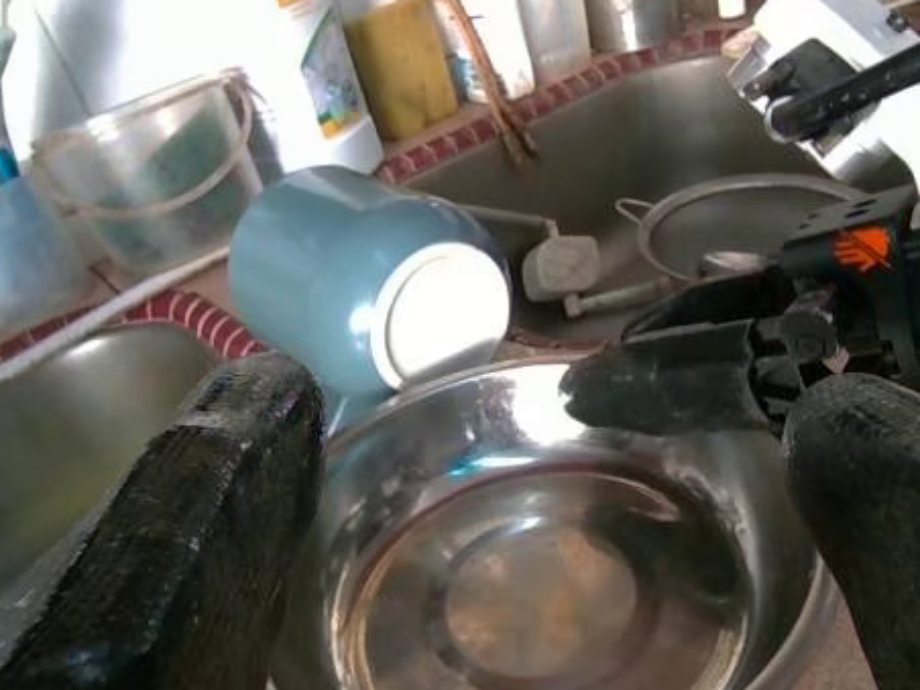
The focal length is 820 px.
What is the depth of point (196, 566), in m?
0.063
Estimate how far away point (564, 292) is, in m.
0.635
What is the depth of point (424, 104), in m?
0.627
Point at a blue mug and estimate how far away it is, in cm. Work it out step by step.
Location: (371, 279)
Edge pixels: (332, 394), (401, 189)
Size in the image = sqrt((401 - 332)^2 + (394 - 189)^2) = 216 px
Physical size ≈ 7.8 cm
Distance = focal length * physical size / size in the image = 820 * 7.8 / 216 = 29.6 cm
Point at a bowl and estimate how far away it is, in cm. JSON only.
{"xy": [546, 609], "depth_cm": 21.9}
